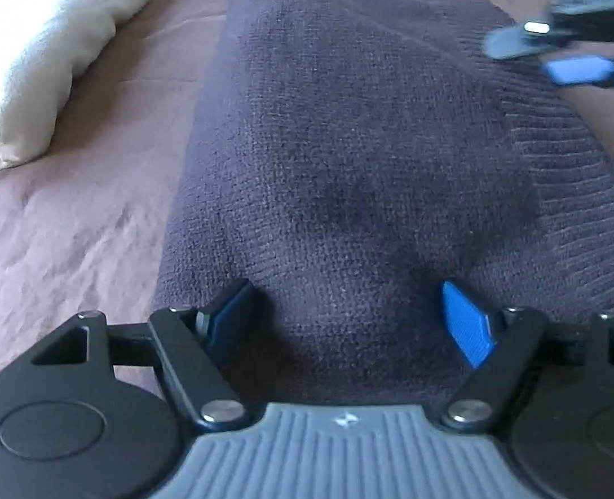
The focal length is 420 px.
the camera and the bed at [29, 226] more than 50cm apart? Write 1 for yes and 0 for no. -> 0
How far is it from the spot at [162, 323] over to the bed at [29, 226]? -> 20.0cm
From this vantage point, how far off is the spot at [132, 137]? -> 28.3cm
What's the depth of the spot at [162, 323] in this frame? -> 9.8cm
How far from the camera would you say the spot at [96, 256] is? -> 22.5cm
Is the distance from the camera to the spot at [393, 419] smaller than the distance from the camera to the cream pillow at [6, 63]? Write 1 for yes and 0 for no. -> 1
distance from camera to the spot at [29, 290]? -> 20.8cm
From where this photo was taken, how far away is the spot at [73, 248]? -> 22.7cm
